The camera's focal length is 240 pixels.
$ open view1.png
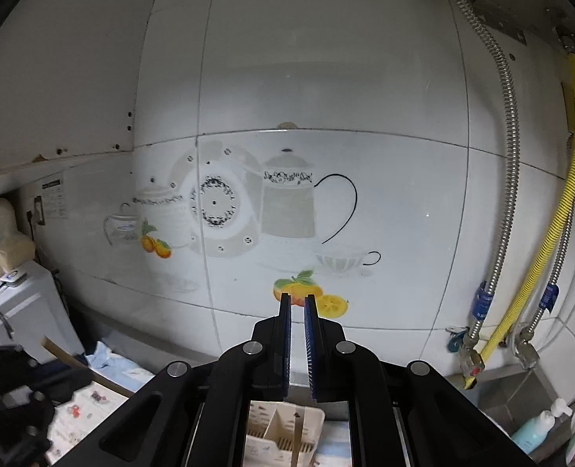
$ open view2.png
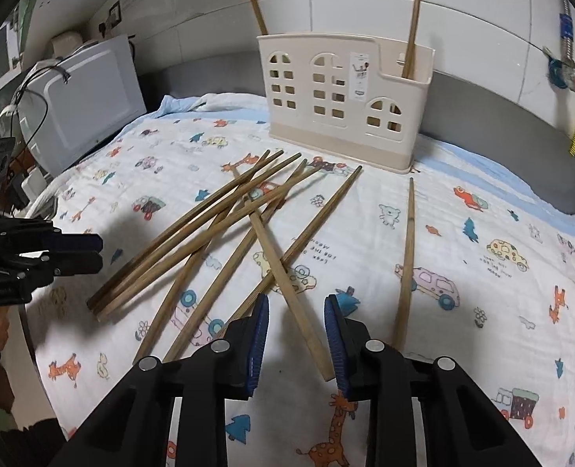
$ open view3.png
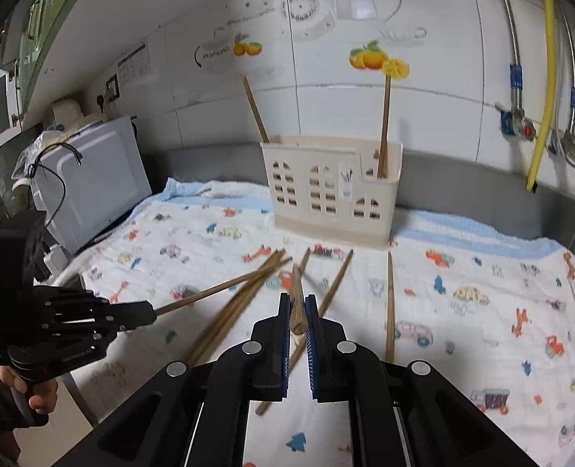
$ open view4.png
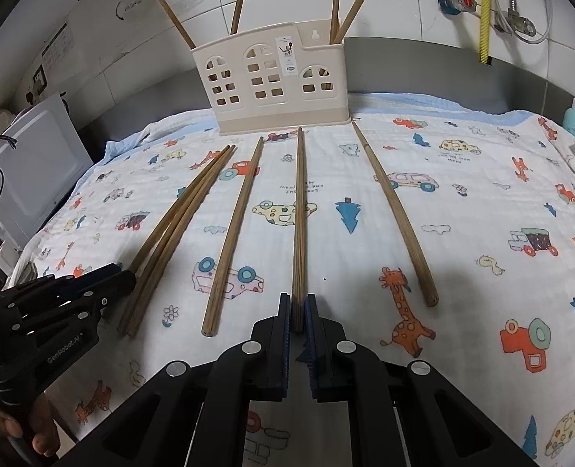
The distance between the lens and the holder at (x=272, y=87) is 26.3 cm.
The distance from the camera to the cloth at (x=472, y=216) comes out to 14.5 cm.
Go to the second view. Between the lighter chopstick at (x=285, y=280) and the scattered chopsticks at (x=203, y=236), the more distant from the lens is the scattered chopsticks.
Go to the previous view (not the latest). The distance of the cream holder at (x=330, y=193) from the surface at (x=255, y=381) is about 28.3 cm.
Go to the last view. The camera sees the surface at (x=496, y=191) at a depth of 15.6 cm.
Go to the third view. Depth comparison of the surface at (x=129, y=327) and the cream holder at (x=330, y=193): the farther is the cream holder at (x=330, y=193).
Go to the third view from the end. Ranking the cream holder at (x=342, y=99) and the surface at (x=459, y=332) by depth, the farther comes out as the cream holder at (x=342, y=99).
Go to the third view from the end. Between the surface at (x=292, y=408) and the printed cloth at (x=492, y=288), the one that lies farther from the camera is the printed cloth at (x=492, y=288).
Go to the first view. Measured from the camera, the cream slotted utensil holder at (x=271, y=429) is 25.4 cm away.
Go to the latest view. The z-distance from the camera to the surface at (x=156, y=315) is 14.2 cm.
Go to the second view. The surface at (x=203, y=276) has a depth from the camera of 17.2 cm.
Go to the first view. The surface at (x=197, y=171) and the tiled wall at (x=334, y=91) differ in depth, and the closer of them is the tiled wall at (x=334, y=91).
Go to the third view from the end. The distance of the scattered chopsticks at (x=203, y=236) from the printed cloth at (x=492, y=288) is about 24.1 cm.
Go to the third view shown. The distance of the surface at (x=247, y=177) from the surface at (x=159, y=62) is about 41.1 cm.
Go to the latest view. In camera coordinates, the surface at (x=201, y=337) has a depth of 12.6 cm.
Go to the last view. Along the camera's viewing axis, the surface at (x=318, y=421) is 8.5 cm out.
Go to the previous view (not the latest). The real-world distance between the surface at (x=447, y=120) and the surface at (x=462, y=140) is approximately 4.4 cm.
